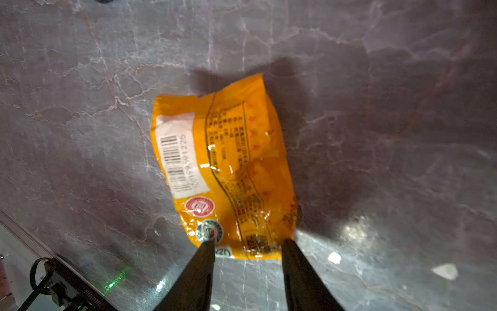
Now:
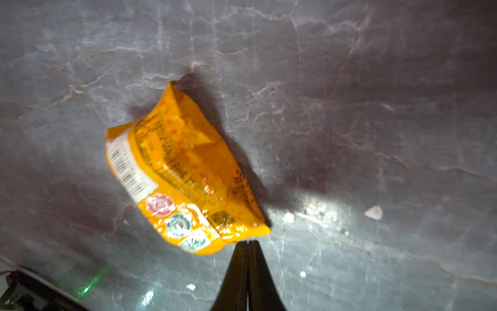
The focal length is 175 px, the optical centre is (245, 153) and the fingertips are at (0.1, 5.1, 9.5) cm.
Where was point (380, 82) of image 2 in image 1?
[476, 122]
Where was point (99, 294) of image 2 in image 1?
[125, 294]
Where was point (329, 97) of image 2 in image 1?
[403, 134]
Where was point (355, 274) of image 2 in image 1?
out of view
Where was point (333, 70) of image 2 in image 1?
[411, 104]
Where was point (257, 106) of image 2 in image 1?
[311, 135]
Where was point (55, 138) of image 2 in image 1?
[98, 144]
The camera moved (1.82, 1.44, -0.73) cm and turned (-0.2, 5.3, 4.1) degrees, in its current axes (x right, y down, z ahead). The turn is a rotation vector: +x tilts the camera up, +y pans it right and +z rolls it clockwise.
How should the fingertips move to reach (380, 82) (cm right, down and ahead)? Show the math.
Same point in image 1: (476, 122)
Lens distortion: small
Without the rotation = (476, 122) rotated by (0.2, -5.3, -4.1) degrees = (434, 110)
Parallax in x = 434 - 380 = 54 px
Pixels from centre = 434 - 245 = 189 px
Depth = (focal length * move right - pixels from centre * move ahead) / parallax = (175 * 1.82 - 189 * (-0.73)) / 54 = (318.5 - (-137.97)) / 54 = 456.47 / 54 = 8.5 cm
Right of the camera: about 6.6 cm
Down from the camera: about -3.2 cm
From the fingertips = (right, down, depth) - fingertips = (6.6, -3.2, 8.5) - (0.1, 5.1, 9.5) = (6.5, -8.3, -1.0) cm
Between the fingers? no
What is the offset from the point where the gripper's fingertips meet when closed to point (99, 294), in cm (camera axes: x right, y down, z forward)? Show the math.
Same point in image 1: (125, 294)
Lens distortion: small
Without the rotation = (125, 294) rotated by (0.2, -5.3, -4.1) degrees = (111, 312)
Parallax in y = 312 - 294 = 18 px
Pixels from centre = 312 - 153 = 159 px
Depth = (focal length * move down - pixels from centre * move ahead) / parallax = (175 * 1.44 - 159 * (-0.73)) / 18 = (252 - (-116.07)) / 18 = 368.07 / 18 = 20.4 cm
Right of the camera: about -17.1 cm
Down from the camera: about 15.4 cm
From the fingertips = (right, down, depth) - fingertips = (-17.1, 15.4, 20.4) - (0.1, 5.1, 9.5) = (-17.2, 10.3, 10.9) cm
Between the fingers? no
